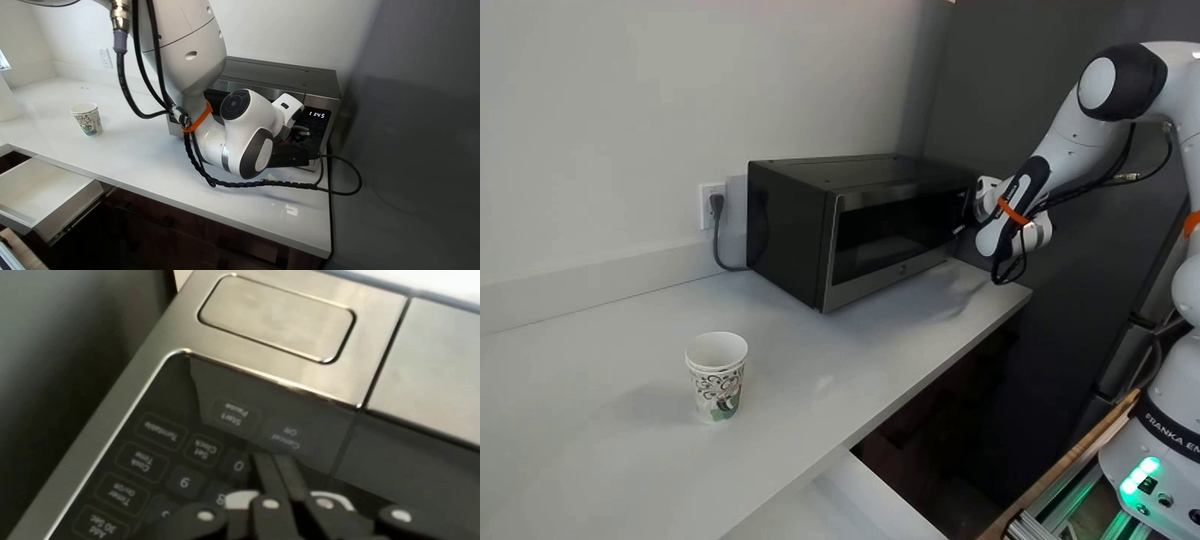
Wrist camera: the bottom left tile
The estimate for the length of the large metal button at (276,318) is 63 millimetres.
